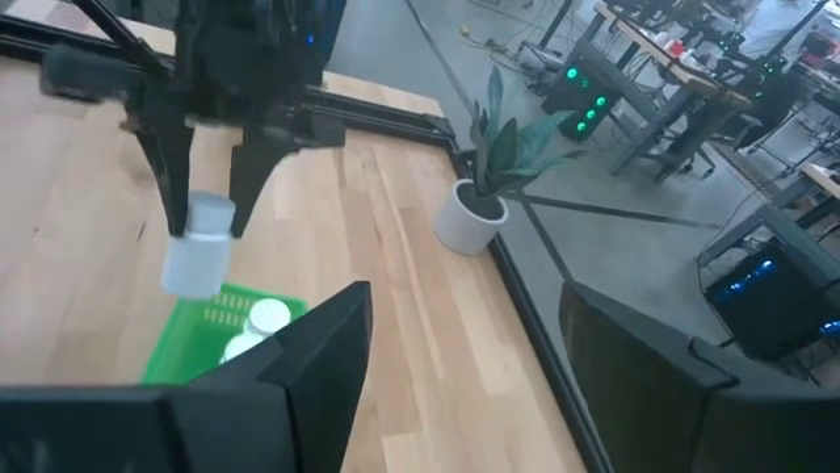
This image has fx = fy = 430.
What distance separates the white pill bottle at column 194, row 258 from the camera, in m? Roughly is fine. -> Around 0.29m.
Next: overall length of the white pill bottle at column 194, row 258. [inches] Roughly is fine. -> Best guess, 3in.
